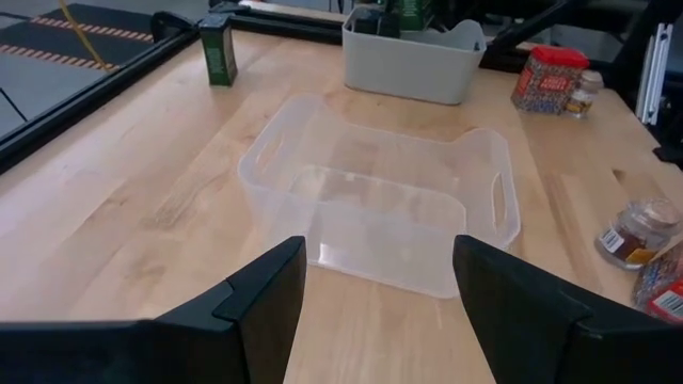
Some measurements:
(1) Suppose a hand presses on the camera-view right side of the round jar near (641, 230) and shoves it sideways; will the round jar go away from the gripper or toward the gripper?
Solution: toward the gripper
(2) Which image direction, left or right, takes a centred tool toward the round jar?
Solution: right
